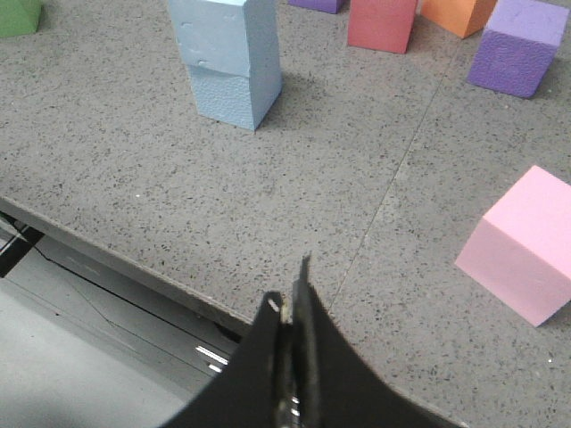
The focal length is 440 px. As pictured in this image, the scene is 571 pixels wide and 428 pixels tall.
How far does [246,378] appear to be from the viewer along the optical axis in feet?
0.245

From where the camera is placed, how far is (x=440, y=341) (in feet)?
0.916

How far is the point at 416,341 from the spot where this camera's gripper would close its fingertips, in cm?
19.0

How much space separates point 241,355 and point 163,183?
29.7 cm

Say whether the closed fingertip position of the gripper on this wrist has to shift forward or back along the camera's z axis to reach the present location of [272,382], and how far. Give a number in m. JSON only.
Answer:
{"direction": "back", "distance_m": 0.042}

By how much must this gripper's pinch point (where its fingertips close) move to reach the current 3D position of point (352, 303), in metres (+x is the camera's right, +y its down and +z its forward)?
(0.044, 0.035, 0.179)

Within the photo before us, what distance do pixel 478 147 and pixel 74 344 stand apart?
1.132 m

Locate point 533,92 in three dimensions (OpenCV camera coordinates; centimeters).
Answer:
(22.4, -10.0, 39.6)

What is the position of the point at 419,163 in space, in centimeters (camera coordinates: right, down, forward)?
(11.3, -3.3, 36.5)

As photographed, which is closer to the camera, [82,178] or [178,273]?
[178,273]

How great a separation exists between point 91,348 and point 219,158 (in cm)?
98.1

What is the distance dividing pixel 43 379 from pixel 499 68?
1.203 m

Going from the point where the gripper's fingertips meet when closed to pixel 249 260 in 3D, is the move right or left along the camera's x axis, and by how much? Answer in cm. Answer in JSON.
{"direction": "left", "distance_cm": 2.7}

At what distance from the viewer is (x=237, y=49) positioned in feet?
1.078

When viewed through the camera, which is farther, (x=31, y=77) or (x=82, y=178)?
(x=31, y=77)

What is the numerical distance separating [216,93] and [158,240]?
0.442 ft

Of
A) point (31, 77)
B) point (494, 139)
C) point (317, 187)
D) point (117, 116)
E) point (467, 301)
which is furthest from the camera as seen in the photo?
point (31, 77)

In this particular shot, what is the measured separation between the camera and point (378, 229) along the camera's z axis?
0.328 m

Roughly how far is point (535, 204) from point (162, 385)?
40.77 inches

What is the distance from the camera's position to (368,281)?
0.304m

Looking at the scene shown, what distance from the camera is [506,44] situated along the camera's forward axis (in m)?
0.374

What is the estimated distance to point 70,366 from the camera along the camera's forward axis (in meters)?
1.124

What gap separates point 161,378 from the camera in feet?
3.599

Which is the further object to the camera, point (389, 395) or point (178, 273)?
point (178, 273)

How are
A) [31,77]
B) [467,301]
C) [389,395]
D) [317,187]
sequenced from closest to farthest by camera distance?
[389,395] < [467,301] < [317,187] < [31,77]

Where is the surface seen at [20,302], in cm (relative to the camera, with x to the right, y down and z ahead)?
(-72.8, 27.5, 123.0)

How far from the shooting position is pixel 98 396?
42.49 inches
